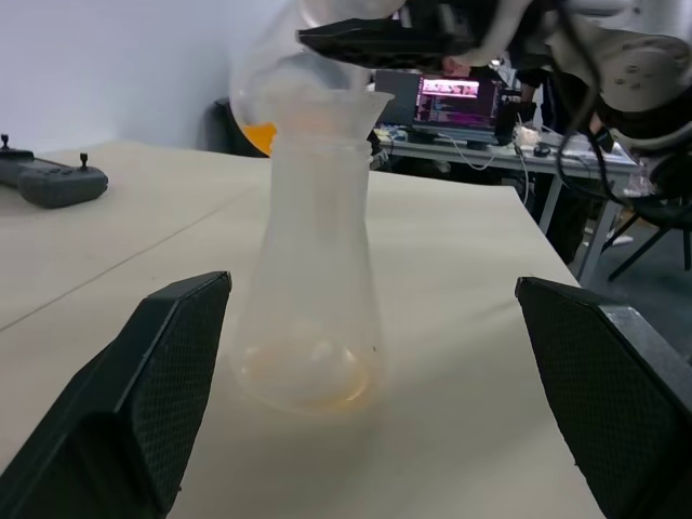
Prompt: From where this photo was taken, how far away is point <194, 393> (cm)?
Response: 7.6 cm

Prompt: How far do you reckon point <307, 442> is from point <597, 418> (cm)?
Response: 15.0 cm

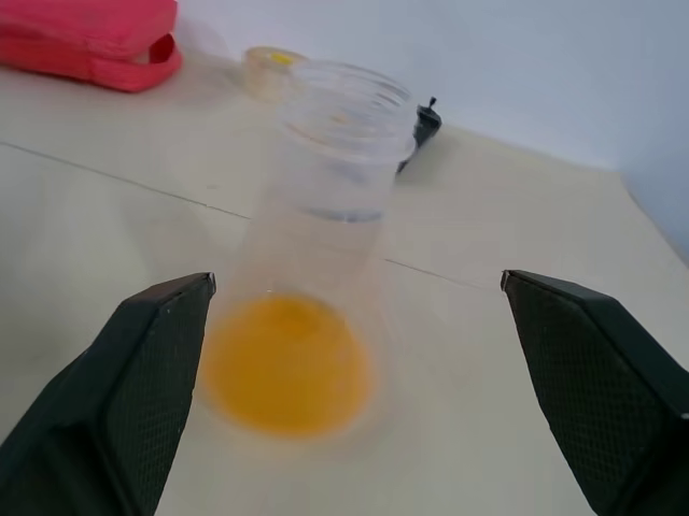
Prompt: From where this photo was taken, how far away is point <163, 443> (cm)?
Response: 7.0 cm

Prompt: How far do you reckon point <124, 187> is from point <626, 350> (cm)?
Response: 38.5 cm

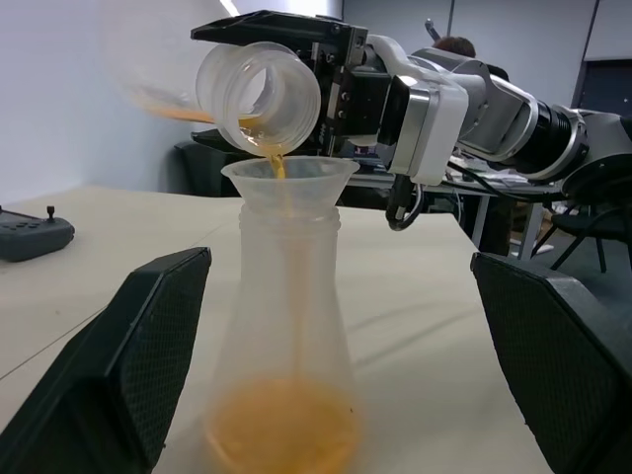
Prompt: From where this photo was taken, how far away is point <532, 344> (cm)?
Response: 7.4 cm

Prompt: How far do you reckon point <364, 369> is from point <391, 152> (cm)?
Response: 15.0 cm

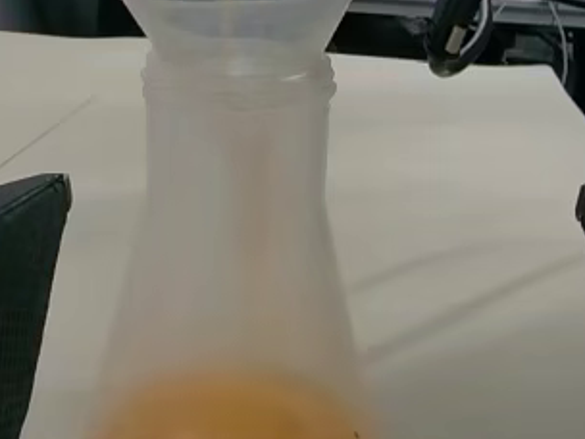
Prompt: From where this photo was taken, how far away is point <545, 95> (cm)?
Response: 64.9 cm

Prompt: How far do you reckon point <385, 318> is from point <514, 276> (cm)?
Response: 7.3 cm

